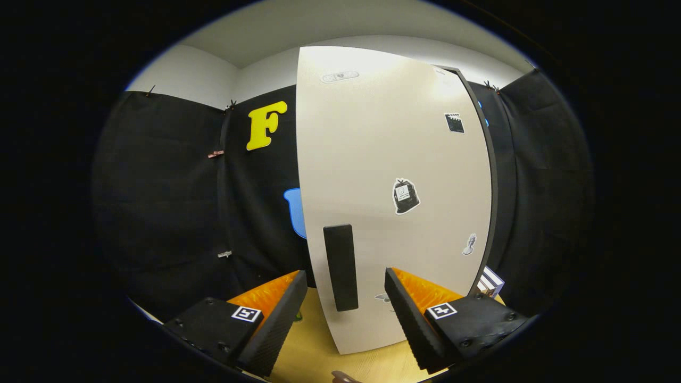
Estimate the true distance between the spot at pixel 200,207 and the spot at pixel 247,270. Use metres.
0.508 m
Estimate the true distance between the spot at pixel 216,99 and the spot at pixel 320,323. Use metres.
1.696 m
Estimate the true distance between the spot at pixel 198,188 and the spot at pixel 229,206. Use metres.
0.230 m
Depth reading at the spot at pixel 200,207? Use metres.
0.730 m
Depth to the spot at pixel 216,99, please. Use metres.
0.821 m
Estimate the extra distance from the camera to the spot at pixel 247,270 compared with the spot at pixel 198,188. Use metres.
0.121 m
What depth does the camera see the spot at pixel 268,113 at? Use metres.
0.846 m
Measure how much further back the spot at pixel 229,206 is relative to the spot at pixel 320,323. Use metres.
0.331 m
